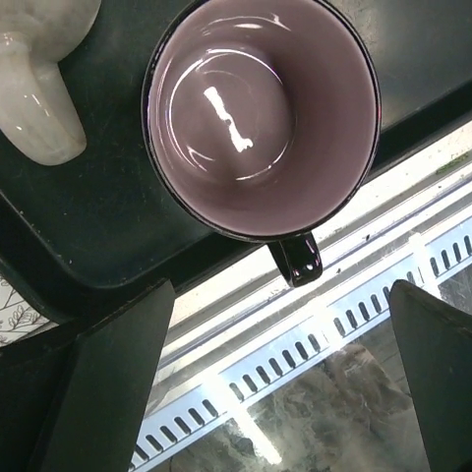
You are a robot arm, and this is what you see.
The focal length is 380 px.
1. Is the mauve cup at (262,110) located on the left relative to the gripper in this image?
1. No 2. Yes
2. Yes
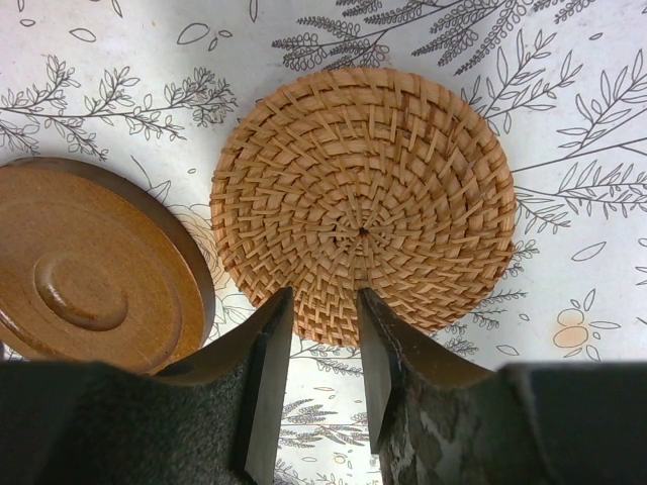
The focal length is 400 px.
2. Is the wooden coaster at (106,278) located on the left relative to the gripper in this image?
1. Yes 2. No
1. Yes
